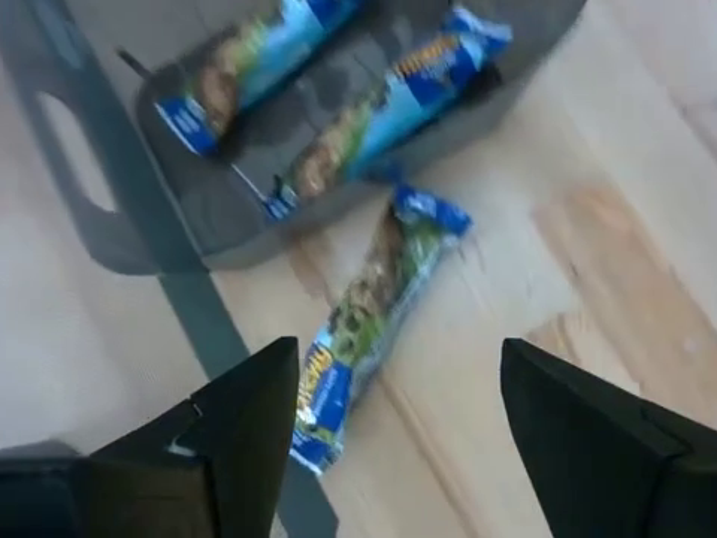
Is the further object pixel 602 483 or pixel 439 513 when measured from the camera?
pixel 439 513

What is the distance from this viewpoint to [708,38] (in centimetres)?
23.1

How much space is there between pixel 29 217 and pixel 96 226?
0.04 metres

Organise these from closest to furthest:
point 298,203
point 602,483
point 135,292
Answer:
point 602,483
point 298,203
point 135,292

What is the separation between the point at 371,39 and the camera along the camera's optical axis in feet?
0.81

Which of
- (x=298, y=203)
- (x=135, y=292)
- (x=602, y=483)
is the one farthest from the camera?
(x=135, y=292)

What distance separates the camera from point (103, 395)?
0.806 feet

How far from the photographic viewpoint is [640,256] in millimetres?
224

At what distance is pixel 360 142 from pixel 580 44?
0.12 metres

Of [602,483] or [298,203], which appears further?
[298,203]

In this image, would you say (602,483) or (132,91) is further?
(132,91)

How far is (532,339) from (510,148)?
0.304ft

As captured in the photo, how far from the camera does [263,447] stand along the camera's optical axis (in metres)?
0.08

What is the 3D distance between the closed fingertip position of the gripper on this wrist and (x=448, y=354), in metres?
0.12

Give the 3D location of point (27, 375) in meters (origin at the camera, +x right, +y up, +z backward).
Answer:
(-0.175, -0.056, -0.252)

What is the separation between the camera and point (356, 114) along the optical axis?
0.22m

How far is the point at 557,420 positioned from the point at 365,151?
159 mm

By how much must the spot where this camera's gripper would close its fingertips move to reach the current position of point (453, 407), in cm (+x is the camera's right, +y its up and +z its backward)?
(3.5, -4.4, -11.6)

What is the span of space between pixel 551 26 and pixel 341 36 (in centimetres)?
11.1

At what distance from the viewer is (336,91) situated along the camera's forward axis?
24.5 cm

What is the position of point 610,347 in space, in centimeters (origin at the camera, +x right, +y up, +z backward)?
(11.5, -3.6, -22.1)

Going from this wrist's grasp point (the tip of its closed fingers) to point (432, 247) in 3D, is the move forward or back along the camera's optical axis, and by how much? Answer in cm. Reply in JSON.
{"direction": "forward", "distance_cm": 10.5}

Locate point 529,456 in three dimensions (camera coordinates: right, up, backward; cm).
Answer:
(3.2, -3.5, -9.1)

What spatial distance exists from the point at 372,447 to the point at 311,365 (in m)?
0.05

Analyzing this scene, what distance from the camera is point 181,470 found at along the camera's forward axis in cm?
5.3

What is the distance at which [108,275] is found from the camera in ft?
0.83

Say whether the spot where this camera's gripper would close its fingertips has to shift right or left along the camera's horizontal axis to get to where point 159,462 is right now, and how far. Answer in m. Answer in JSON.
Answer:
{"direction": "left", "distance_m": 0.033}
